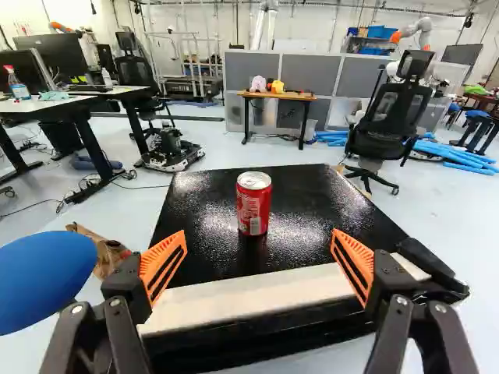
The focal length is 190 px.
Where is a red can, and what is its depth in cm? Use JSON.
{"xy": [266, 201], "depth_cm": 29.9}
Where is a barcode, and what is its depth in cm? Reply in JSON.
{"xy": [256, 225], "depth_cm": 32.0}
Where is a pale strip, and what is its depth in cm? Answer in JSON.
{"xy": [257, 295], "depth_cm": 25.1}
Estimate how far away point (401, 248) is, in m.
0.312
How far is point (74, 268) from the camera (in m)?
0.492
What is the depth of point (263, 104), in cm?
297.8
